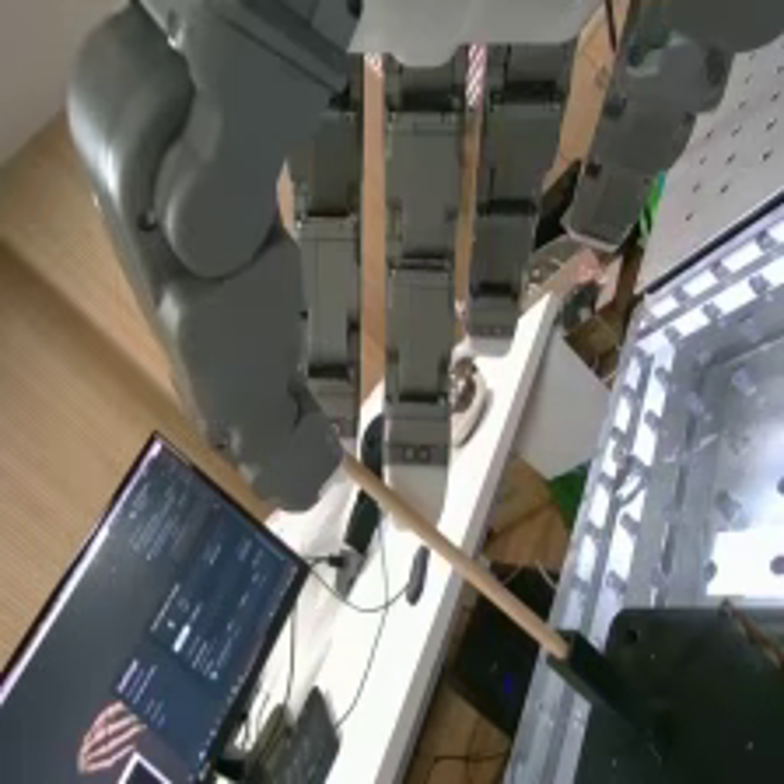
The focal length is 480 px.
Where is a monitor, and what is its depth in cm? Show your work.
Pixel: (152, 649)
Opposite edges: (54, 591), (240, 709)
Span in the image = sqrt((240 - 54)**2 + (709 - 591)**2) = 220 px
Physical span ~ 32.8 cm
Distance from the camera = focal length * physical span / span in the image = 480 * 32.8 / 220 = 71.6 cm
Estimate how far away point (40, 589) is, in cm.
218.8
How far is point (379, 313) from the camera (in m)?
3.11
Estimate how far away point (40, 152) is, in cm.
242.6
